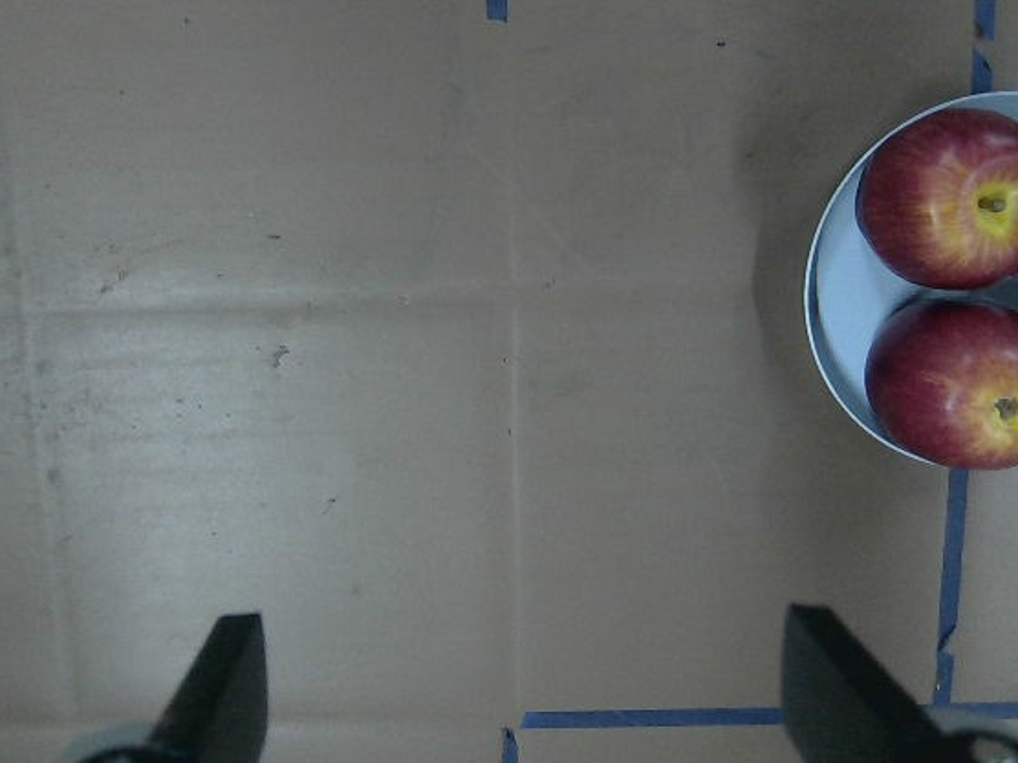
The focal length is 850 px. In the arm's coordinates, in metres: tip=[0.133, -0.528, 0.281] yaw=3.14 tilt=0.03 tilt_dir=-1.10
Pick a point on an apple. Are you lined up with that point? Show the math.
Apple: pixel (947, 209)
Going straight down, the gripper lands at: (490, 395)
Offset right in the image ≈ 0.188 m
Offset up in the image ≈ 0.085 m
Image right, in the arm's axes = (cos(yaw), sin(yaw)) = (cos(3.14), sin(3.14)) = (-1.000, 0.002)
Image up, in the arm's axes = (-sin(yaw), cos(yaw)) = (-0.002, -1.000)
Move = offset right × image right + offset up × image up = 0.188 × (-1.000, 0.002) + 0.085 × (-0.002, -1.000) = (-0.188, -0.085) m
New position = tip + move = (0.133, -0.528) + (-0.188, -0.085) = (-0.055, -0.613) m
Length of the move = √((-0.188)² + (-0.085)²) = 0.206 m
Lined up (within 0.02 m)? 0.206 ≥ 0.02, so no
